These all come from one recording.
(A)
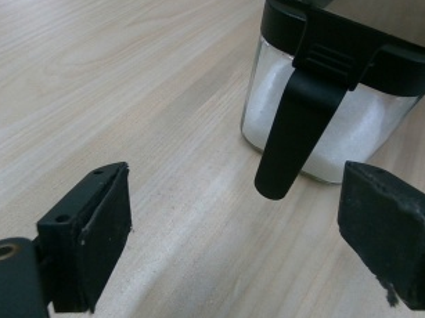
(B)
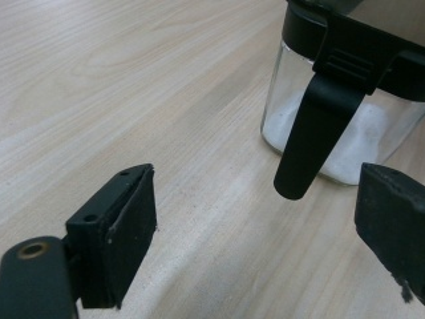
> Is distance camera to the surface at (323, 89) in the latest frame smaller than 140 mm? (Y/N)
Y
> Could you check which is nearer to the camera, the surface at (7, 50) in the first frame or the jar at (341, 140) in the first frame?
Measured from the camera, the closer of the surface at (7, 50) in the first frame and the jar at (341, 140) in the first frame is the jar at (341, 140) in the first frame.
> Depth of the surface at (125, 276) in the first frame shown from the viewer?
The camera sees the surface at (125, 276) in the first frame shown at a depth of 128 mm.
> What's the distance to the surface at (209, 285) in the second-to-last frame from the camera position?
By my estimate, the surface at (209, 285) in the second-to-last frame is 129 mm from the camera.
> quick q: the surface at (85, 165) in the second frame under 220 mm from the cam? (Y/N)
Y
